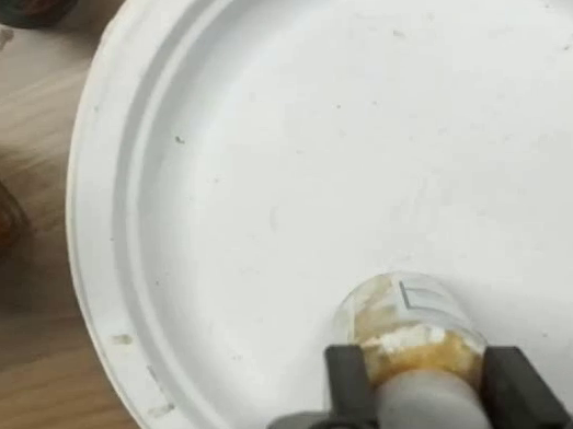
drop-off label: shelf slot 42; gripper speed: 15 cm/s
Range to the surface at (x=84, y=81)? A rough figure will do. The surface at (x=84, y=81) appears at a camera distance of 27 cm.
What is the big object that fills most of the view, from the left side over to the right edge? A round white plate
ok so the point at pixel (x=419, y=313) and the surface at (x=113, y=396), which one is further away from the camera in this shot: In terms of distance to the camera, between the point at pixel (x=419, y=313) and the surface at (x=113, y=396) the larger belongs to the surface at (x=113, y=396).
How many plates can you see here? One
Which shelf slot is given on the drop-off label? The drop-off label gives shelf slot 42.
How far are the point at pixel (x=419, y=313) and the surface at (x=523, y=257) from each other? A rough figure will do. The vector from the point at pixel (x=419, y=313) to the surface at (x=523, y=257) has a length of 8 cm.
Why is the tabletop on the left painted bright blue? It isn't blue; it's brown wood-look.
